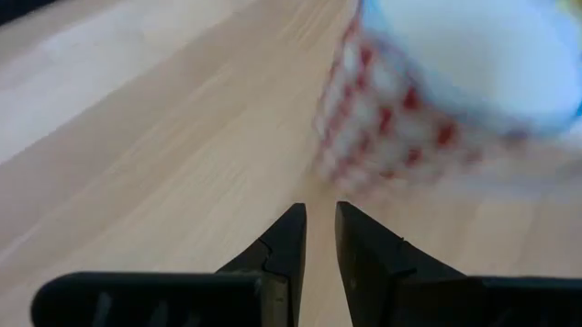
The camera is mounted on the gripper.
What is the depth value of the point at (143, 39)? A rough figure will do. 10 in, roughly.
Point to a white mug. (448, 99)
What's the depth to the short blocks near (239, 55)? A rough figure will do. I don't see the short blocks anywhere in the frame.
What is the distance between the camera and the point at (174, 159)? A rough figure will do. Approximately 7 in.
